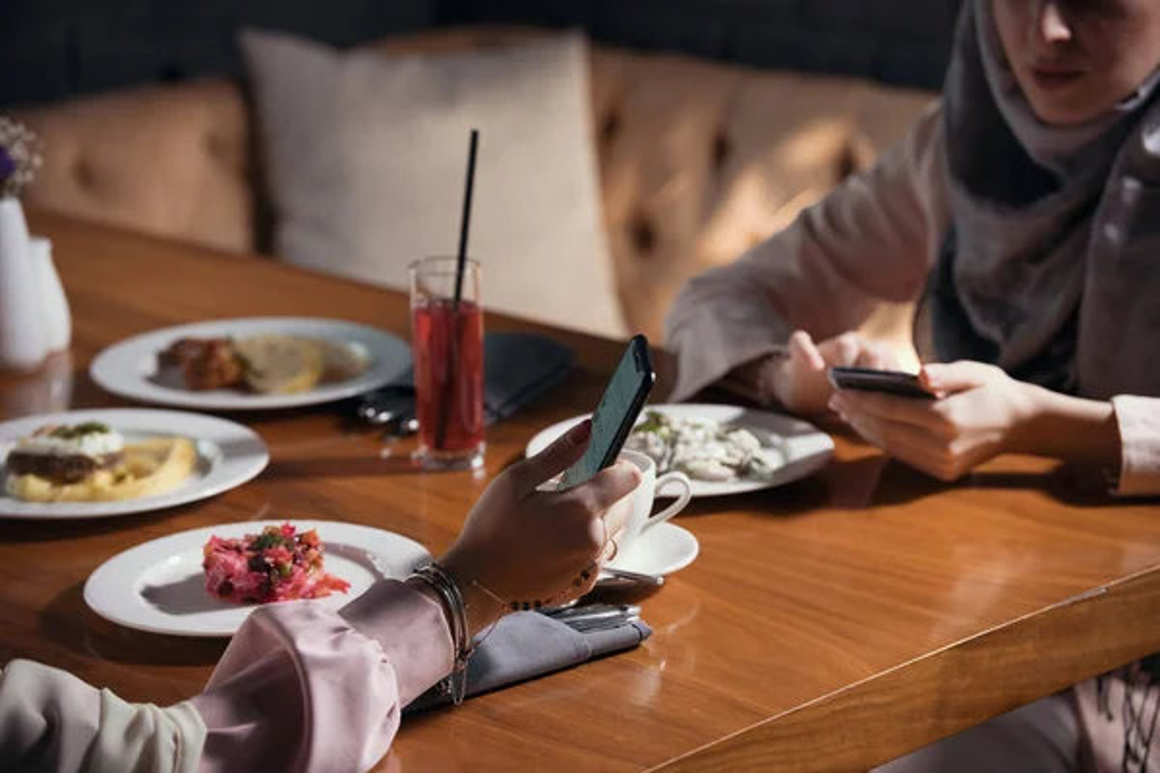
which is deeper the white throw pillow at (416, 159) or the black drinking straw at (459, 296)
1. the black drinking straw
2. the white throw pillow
2
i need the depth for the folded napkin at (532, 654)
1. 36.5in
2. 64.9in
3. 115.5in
2
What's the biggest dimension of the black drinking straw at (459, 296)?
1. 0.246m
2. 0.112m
1
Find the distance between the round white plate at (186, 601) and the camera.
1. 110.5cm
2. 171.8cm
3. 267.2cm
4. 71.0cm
2
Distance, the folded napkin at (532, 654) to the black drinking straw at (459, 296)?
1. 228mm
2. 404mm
2
